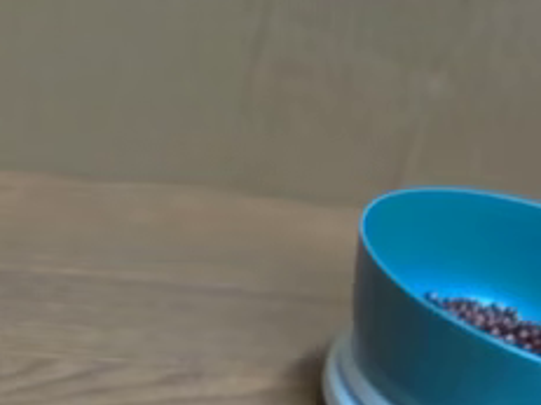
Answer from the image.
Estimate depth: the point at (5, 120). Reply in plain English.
Relative to the camera, the point at (5, 120) sits at a depth of 57.7 centimeters.
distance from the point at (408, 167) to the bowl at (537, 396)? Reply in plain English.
The bowl at (537, 396) lies at a distance from the point at (408, 167) of about 38.9 centimeters.
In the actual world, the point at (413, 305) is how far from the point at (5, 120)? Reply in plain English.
The point at (5, 120) lies at a distance from the point at (413, 305) of about 37.9 centimeters.
